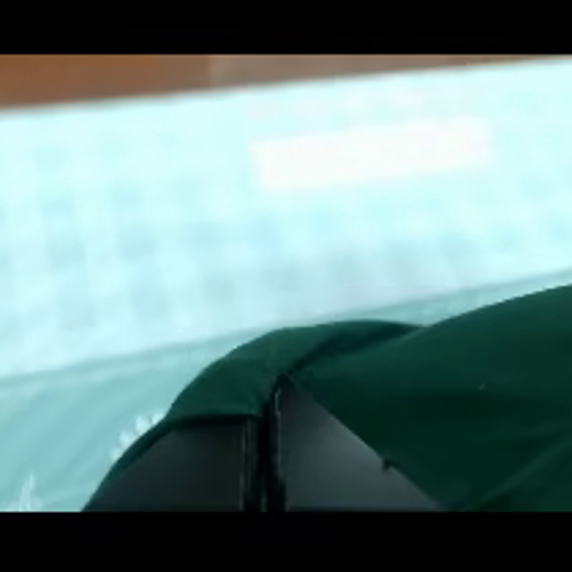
Prompt: What is the direct line distance between the surface at 227,178 and the surface at 292,134?
A. 23.3 cm
B. 11.1 cm
C. 5.3 cm
Response: B

Prompt: Please verify whether the lens is less than 180 cm from the surface at 129,216.
A. No
B. Yes
Response: B

Prompt: Checking: how far is the surface at 12,246 from my camera right now?
A. 127.5 cm
B. 73.1 cm
Response: B

Prompt: What's the distance to the surface at 567,211 from the camera position?
A. 86.5 cm
B. 49.6 cm
Response: A

Prompt: Measure how far the surface at 295,102 and the surface at 129,216 are from each other.
A. 112.8 cm
B. 28.7 cm
C. 45.3 cm
D. 71.5 cm
Response: B

Prompt: For this image, is the camera closer to the surface at 295,102 or not, when compared with the surface at 374,273?
A. No
B. Yes
Response: A

Prompt: In this picture, how far from the camera is the surface at 292,134?
A. 86.8 cm
B. 55.9 cm
Response: A

Prompt: If I'm looking through this camera, how far away is the surface at 227,178?
A. 56.8 cm
B. 121.4 cm
C. 83.1 cm
D. 38.9 cm
Response: C

